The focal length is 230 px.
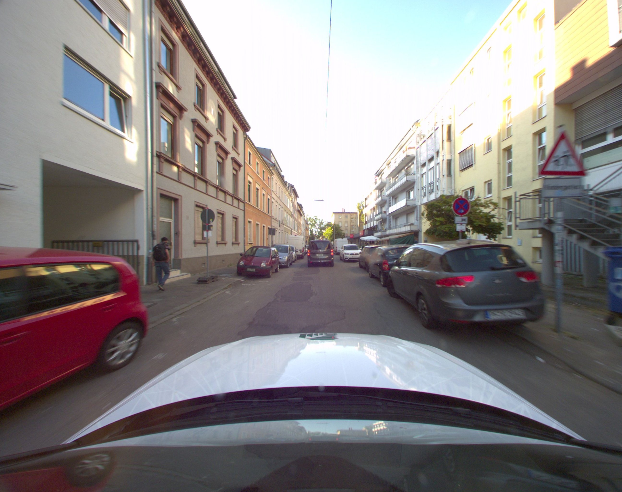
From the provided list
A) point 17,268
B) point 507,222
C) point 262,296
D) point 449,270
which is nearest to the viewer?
point 17,268

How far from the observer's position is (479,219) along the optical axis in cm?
970

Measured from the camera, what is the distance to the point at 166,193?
9.29 m

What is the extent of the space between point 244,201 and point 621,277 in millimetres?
18810

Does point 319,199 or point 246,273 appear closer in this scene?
point 246,273

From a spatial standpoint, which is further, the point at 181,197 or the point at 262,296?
the point at 181,197

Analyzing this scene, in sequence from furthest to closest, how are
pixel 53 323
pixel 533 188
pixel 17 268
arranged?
1. pixel 533 188
2. pixel 53 323
3. pixel 17 268

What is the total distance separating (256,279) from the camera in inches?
428

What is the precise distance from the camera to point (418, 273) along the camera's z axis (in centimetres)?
459

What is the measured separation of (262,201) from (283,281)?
54.2ft

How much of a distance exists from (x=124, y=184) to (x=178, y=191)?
2828 mm

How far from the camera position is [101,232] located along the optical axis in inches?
322

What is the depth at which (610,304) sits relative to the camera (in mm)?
3958

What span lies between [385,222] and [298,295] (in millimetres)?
33544

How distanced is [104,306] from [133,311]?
1.28 ft

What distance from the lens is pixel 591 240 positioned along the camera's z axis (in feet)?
20.7

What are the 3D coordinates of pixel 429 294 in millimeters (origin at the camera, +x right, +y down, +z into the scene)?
(2018, 874, 4130)

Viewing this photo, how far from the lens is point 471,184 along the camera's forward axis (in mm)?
16307

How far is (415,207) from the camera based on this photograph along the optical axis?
1023 inches

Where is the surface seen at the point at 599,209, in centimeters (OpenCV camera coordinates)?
(740, -91, 606)

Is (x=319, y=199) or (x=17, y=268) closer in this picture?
(x=17, y=268)

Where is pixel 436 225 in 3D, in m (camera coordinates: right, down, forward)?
(5.81, -0.89, 11.19)

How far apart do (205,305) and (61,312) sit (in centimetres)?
414
